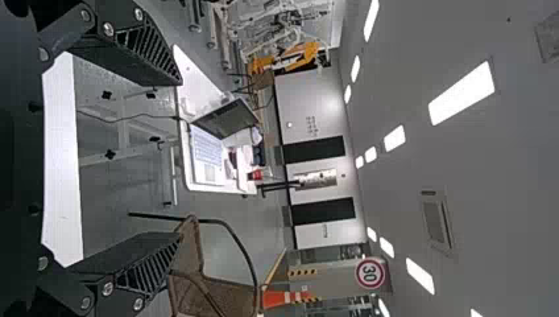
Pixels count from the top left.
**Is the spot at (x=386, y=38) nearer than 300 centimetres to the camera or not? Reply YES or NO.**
NO

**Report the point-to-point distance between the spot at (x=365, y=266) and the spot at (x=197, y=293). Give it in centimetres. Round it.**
350 centimetres

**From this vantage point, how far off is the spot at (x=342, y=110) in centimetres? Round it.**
867 centimetres

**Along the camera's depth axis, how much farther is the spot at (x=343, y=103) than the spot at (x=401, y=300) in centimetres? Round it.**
217 centimetres

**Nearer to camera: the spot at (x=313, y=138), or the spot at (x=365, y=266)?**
the spot at (x=365, y=266)

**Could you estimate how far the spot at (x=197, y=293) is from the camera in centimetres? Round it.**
162 centimetres

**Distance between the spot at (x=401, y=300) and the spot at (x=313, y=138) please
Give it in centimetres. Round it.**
483 centimetres

